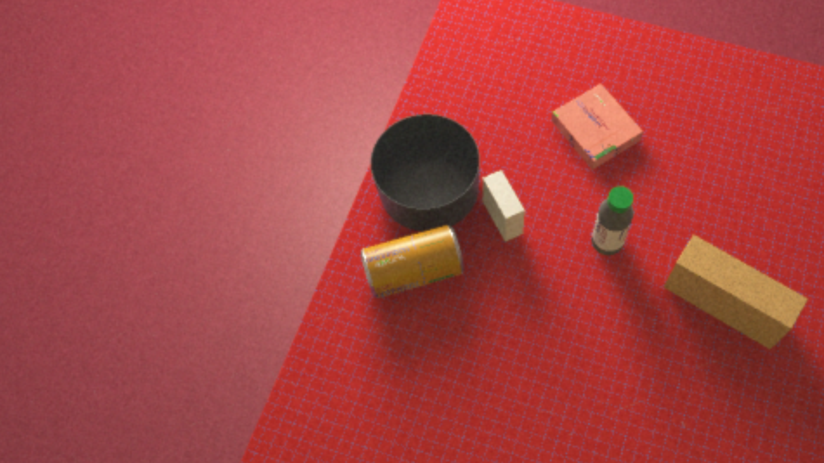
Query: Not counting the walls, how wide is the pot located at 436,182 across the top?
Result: 141 mm
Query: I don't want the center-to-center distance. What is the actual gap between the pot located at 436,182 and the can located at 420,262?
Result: 14 mm
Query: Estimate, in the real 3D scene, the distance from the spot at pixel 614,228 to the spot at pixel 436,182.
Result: 264 mm
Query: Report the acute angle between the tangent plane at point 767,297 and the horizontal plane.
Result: 0 deg
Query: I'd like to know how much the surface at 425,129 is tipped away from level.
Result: 88 deg
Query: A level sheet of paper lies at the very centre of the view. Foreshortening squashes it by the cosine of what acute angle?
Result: 26 deg
